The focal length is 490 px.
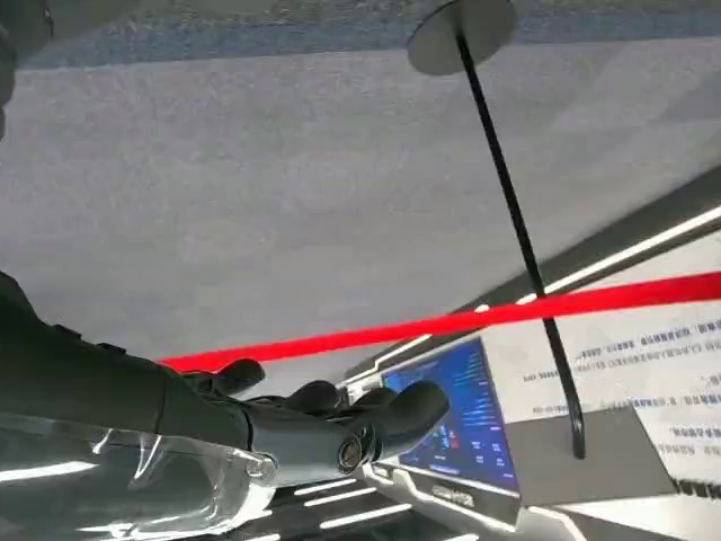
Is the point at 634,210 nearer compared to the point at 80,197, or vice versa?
the point at 80,197

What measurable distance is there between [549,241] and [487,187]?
1.420m

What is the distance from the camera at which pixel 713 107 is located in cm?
211.4

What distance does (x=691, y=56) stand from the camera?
5.600ft

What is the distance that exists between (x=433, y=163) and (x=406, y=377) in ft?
18.268

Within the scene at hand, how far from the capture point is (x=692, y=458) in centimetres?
318.4

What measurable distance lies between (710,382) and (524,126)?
7.057ft

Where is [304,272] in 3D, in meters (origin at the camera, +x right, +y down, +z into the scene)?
(-0.370, 0.012, 3.170)

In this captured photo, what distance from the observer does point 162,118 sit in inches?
56.78

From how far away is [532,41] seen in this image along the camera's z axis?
144.3 cm

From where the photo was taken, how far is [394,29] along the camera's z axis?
4.318ft

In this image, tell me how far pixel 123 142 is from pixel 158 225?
2.134 feet

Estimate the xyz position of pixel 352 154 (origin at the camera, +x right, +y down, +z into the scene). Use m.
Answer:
(-0.037, -0.443, 1.880)

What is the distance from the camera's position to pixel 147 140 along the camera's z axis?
4.984 ft

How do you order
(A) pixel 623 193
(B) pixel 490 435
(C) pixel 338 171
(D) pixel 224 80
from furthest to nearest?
(B) pixel 490 435 > (A) pixel 623 193 > (C) pixel 338 171 > (D) pixel 224 80

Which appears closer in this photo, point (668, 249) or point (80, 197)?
point (80, 197)

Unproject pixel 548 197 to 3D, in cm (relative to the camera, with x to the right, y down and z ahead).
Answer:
(101.0, -39.4, 274.0)

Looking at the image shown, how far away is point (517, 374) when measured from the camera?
489.9cm

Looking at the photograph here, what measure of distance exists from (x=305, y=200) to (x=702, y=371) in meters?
2.592

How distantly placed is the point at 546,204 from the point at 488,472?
153.22 inches

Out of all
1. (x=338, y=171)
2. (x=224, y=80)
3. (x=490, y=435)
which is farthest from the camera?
(x=490, y=435)

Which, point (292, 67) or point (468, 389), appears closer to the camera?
point (292, 67)

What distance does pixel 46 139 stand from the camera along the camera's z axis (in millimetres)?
1402
